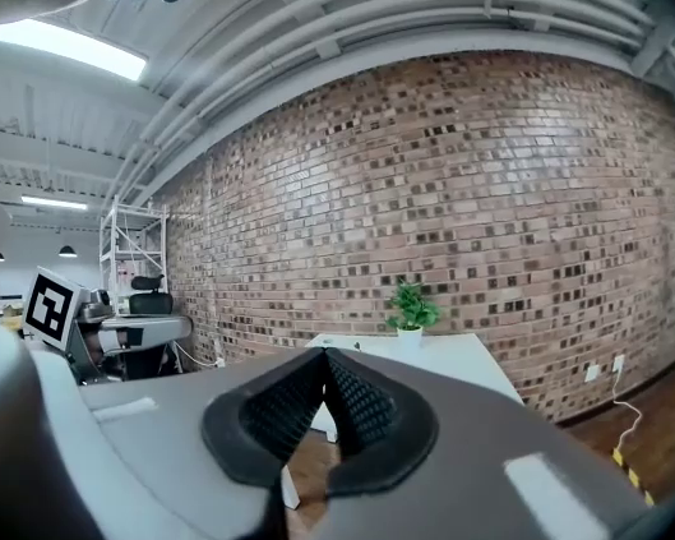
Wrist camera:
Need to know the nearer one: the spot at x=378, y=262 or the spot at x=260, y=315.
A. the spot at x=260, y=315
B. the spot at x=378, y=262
B
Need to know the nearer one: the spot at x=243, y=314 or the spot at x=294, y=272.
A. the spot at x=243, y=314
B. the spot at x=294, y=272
B
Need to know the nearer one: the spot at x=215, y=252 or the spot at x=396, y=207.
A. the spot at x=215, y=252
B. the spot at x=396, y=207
B
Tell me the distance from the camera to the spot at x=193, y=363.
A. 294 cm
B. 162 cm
B
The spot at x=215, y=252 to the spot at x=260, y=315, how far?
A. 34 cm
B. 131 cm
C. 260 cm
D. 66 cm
D
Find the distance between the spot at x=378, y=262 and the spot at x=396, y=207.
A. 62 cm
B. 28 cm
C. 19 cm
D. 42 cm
B
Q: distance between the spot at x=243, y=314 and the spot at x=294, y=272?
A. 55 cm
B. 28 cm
A
